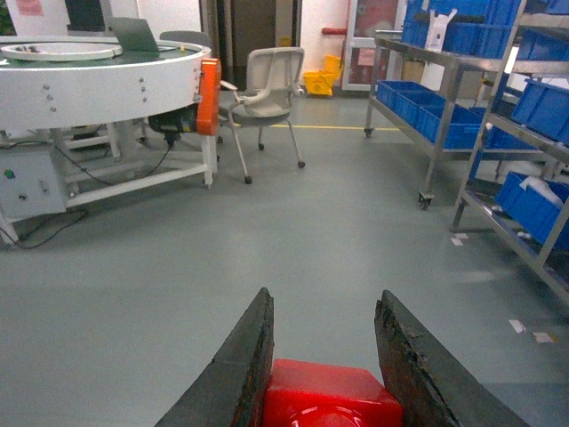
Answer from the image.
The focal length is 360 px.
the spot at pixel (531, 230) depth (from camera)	160 cm.
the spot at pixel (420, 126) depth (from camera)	241 cm.
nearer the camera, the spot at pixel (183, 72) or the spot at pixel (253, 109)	The spot at pixel (183, 72).
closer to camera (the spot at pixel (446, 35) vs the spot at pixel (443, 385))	The spot at pixel (443, 385).
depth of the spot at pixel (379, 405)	8 cm.
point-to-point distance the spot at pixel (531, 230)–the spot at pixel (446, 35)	153 cm.
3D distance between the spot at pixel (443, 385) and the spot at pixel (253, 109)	245 cm.
